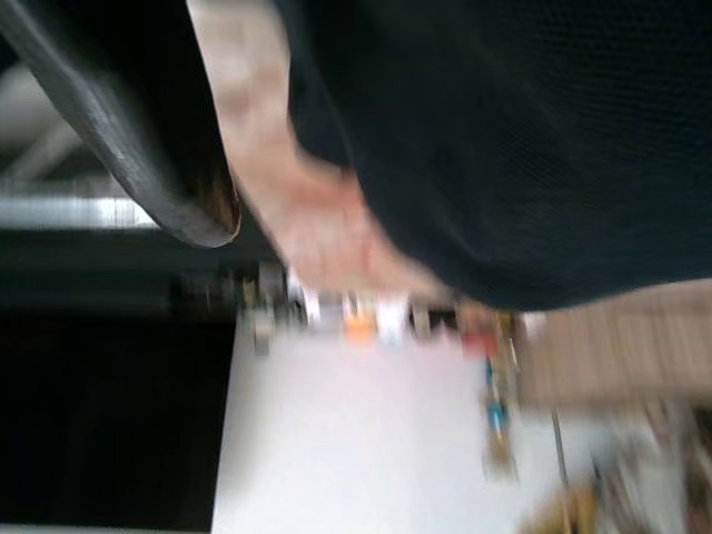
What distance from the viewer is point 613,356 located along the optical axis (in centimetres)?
85.9

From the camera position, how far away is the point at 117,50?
0.201 ft

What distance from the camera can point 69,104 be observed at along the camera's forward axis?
63mm

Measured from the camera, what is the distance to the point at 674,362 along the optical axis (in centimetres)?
80.7

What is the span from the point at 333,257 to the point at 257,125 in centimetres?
24.2

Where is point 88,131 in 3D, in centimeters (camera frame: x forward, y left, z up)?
(6.3, 3.8, 2.1)

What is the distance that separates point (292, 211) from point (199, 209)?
0.351 meters

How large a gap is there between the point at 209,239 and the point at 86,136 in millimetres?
32

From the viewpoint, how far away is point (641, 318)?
0.826 meters

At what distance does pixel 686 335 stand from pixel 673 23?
0.967 m

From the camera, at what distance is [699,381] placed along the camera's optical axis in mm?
798

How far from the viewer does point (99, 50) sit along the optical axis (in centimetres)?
6.0

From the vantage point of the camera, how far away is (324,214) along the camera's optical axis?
424 mm

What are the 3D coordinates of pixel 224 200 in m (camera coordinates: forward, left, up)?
(0.087, 0.026, 0.014)

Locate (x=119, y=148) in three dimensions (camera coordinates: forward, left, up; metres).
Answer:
(0.063, 0.034, 0.018)

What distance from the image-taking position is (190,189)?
7.2 cm
